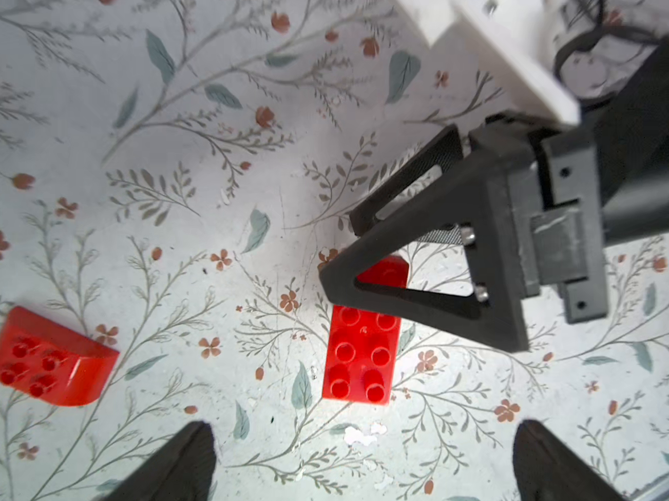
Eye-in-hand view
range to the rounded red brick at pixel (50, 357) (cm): 20.8
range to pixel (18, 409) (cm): 23.5
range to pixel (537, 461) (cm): 7.7
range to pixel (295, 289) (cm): 22.1
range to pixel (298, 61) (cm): 20.1
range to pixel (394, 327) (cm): 14.1
